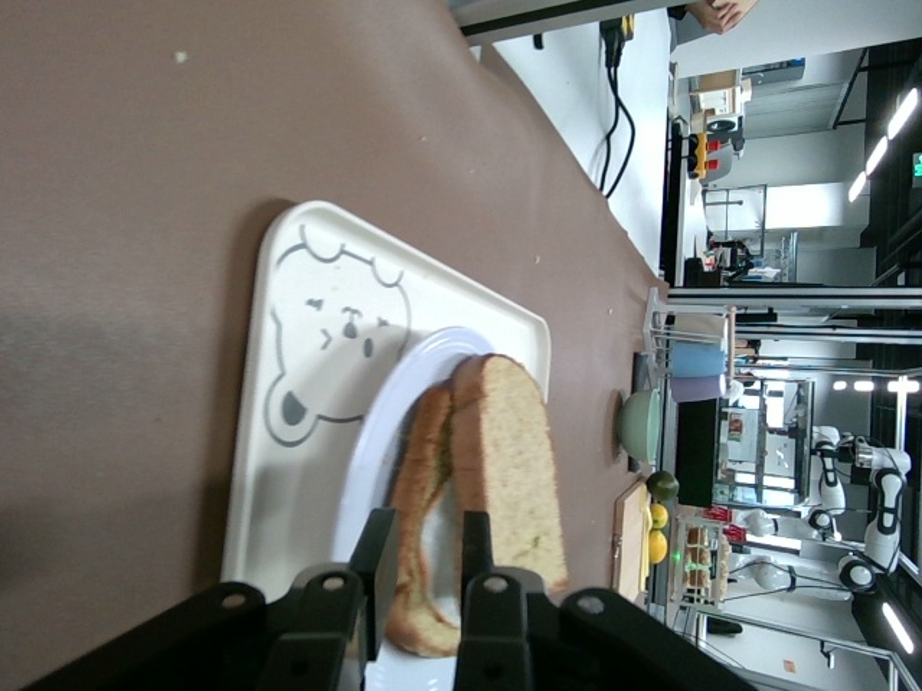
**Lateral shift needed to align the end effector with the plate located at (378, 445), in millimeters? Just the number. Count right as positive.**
-31

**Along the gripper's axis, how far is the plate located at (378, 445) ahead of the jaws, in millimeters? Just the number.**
99

